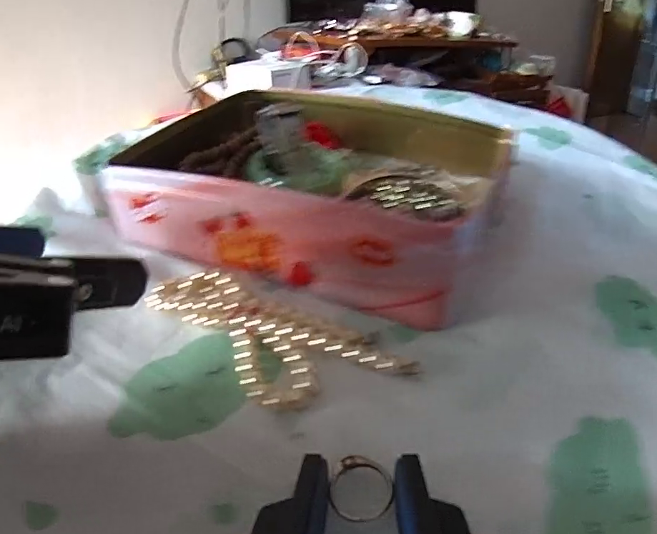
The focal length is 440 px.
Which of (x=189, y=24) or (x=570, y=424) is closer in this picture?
(x=570, y=424)

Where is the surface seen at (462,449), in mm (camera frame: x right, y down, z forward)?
(43, 57, 126)

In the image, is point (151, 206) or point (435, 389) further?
point (151, 206)

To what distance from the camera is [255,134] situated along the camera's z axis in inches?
11.45

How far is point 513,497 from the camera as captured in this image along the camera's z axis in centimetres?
11.0

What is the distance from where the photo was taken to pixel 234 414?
0.140m

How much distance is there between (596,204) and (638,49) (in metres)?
3.875

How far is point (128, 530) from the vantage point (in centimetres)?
10.4

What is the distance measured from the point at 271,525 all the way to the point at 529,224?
0.721 feet

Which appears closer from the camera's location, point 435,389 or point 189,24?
point 435,389

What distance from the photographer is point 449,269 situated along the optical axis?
0.505ft

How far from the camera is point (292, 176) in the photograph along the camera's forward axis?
249mm

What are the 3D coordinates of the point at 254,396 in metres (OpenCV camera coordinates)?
(-0.026, 0.044, 0.146)

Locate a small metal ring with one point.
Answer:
(359, 497)

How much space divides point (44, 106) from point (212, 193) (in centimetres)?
138.9

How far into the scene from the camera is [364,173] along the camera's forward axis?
0.941 ft

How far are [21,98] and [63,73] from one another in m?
0.156

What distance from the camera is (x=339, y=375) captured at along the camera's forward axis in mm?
152
